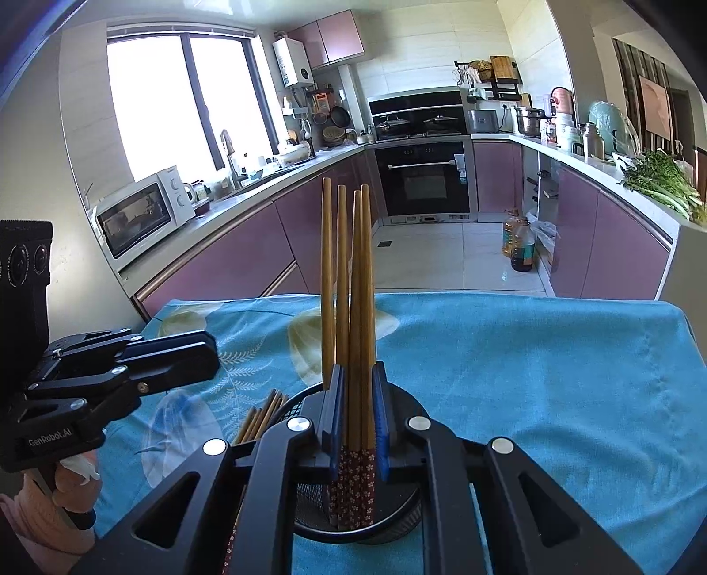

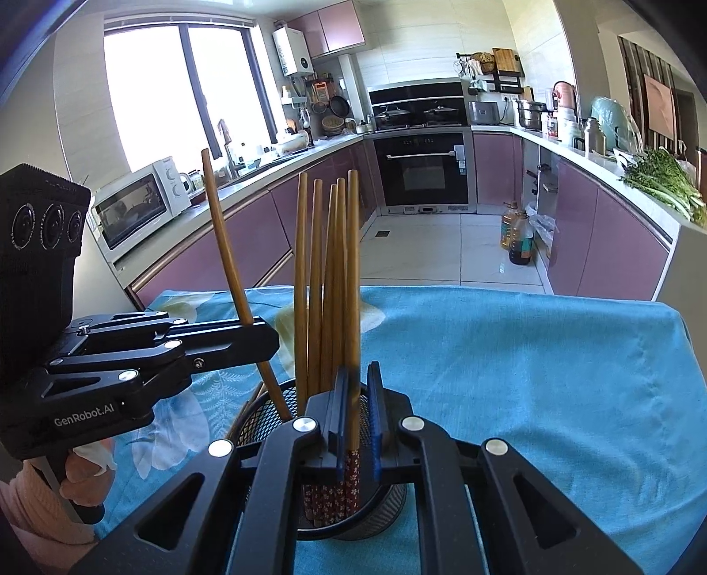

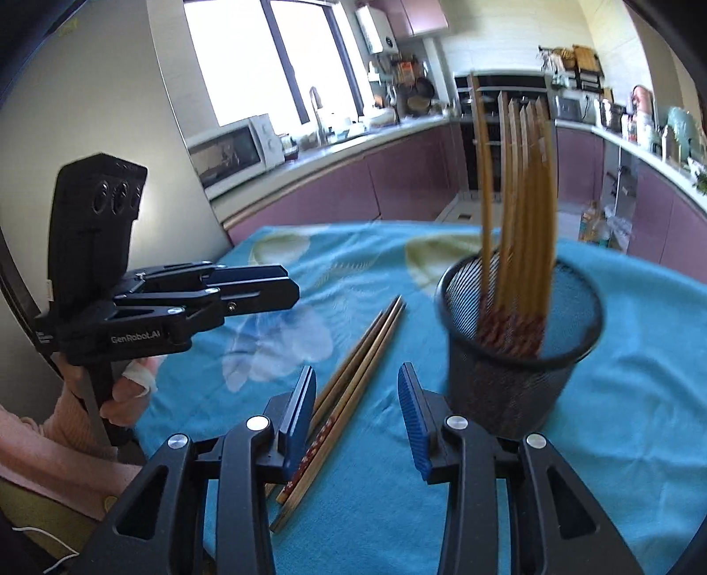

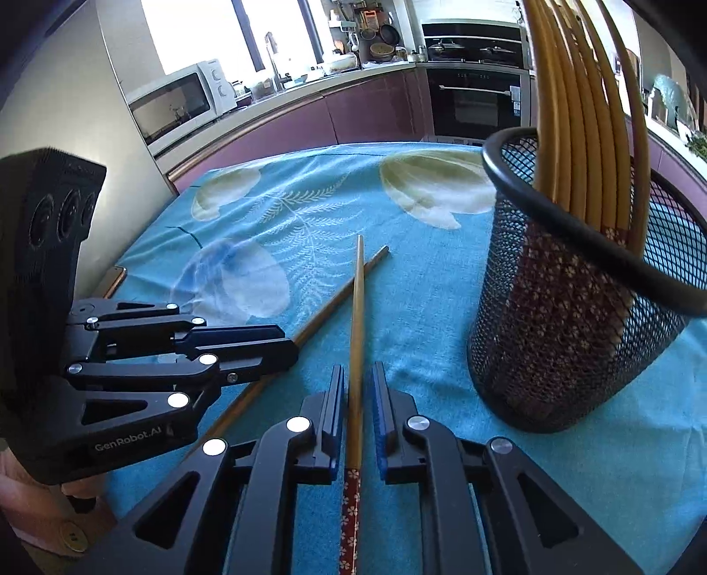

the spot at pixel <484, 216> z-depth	188 millimetres
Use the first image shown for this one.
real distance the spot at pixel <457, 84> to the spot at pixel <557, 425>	2867 millimetres
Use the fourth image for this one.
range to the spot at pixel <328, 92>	874 millimetres
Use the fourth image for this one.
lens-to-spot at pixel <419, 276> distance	166 millimetres
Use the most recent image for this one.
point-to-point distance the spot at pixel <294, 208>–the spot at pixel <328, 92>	1012 millimetres
